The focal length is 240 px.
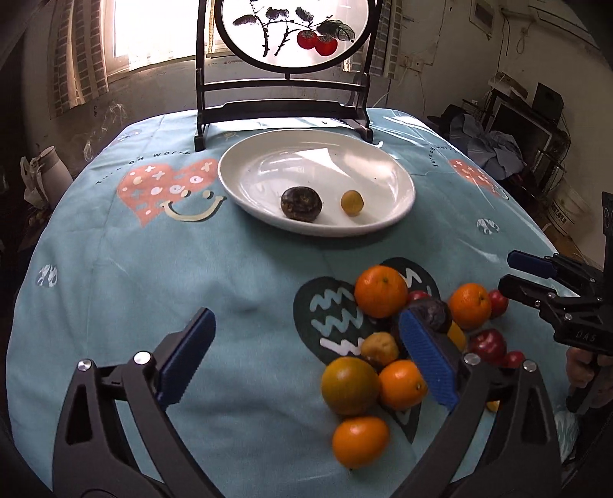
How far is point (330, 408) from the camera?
0.403 ft

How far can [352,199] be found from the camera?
0.26 m

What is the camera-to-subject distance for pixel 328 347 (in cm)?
16.7

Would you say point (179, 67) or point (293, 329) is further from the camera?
point (179, 67)

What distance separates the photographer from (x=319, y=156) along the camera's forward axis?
1.182ft

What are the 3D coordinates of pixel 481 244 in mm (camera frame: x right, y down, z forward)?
(245, 2, 264)

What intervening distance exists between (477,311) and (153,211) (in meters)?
0.35

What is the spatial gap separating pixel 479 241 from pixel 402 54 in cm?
117.4

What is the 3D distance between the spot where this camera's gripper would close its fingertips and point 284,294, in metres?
0.07

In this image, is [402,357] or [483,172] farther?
[483,172]

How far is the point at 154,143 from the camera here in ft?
1.20

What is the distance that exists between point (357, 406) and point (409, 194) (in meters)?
0.24

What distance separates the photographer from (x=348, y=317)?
7.30 inches

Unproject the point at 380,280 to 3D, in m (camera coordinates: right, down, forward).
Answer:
(0.058, 0.030, 0.177)

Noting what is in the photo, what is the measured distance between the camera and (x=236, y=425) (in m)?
0.12

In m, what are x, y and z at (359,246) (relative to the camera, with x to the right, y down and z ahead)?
(0.055, 0.003, 0.240)

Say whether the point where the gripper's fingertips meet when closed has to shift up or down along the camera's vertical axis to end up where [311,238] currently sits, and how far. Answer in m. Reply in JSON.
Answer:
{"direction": "up", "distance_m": 0.039}

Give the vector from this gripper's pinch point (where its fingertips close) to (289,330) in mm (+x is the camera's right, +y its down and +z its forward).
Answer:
(-13, 32, 43)

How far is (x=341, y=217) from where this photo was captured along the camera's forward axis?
0.26m

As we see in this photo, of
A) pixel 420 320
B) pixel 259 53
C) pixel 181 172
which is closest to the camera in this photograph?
pixel 420 320

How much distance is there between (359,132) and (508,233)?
37.1 cm

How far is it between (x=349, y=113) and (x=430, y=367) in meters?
0.52

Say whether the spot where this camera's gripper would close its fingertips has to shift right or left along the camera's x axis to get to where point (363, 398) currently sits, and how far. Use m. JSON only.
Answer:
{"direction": "right", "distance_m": 0.035}

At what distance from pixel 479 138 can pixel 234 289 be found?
131.7cm

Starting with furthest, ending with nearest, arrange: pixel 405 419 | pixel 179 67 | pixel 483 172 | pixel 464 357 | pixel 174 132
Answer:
1. pixel 179 67
2. pixel 483 172
3. pixel 174 132
4. pixel 405 419
5. pixel 464 357

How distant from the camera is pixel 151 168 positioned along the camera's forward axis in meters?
0.29

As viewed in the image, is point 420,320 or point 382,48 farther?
point 382,48
